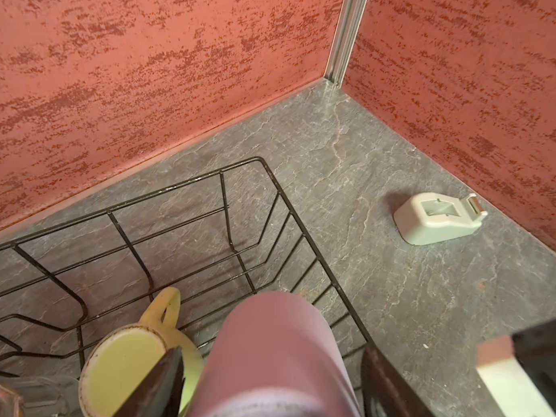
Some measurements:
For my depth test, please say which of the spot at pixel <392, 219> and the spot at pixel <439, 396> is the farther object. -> spot at pixel <392, 219>
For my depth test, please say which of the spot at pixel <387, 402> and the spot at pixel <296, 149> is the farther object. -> spot at pixel <296, 149>
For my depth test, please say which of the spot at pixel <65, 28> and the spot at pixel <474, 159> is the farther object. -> spot at pixel <474, 159>
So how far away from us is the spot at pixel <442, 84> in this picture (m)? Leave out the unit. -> 0.500
